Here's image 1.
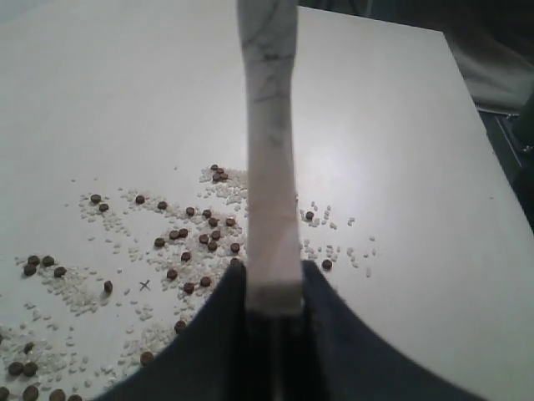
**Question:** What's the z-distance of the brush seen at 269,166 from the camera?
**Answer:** Approx. 0.093 metres

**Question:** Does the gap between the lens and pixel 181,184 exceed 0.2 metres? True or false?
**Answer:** True

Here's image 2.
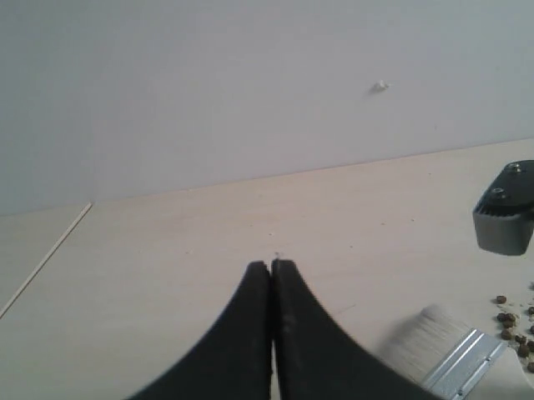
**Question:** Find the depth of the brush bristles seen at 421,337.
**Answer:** Approx. 0.352 metres

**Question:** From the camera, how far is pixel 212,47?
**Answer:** Approx. 0.600 metres

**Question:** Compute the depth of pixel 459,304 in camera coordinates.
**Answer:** Approx. 0.378 metres

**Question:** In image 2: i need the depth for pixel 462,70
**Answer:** Approx. 0.617 metres

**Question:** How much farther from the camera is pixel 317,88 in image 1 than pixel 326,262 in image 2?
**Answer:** 0.099 metres

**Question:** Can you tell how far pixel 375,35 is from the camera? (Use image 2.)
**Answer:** Approx. 0.591 metres

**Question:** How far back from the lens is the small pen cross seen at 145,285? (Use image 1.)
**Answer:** Approx. 0.290 metres

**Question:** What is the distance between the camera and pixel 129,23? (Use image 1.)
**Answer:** Approx. 0.666 metres

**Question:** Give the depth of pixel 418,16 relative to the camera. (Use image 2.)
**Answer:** Approx. 0.578 metres

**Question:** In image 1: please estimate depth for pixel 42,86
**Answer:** Approx. 0.481 metres

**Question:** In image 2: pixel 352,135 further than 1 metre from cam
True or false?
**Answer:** False

